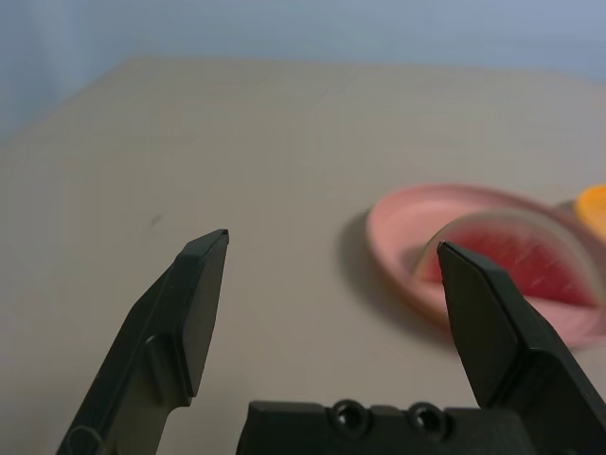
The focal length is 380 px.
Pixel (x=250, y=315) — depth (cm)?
23.5 centimetres
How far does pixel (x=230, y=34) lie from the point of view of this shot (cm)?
71.8 centimetres
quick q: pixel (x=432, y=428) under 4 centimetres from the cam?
No
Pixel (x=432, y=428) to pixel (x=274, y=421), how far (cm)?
2.6 centimetres
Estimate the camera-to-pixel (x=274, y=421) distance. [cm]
5.9 centimetres
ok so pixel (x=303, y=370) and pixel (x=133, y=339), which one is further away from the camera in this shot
Pixel (x=303, y=370)
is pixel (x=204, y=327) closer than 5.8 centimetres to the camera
No
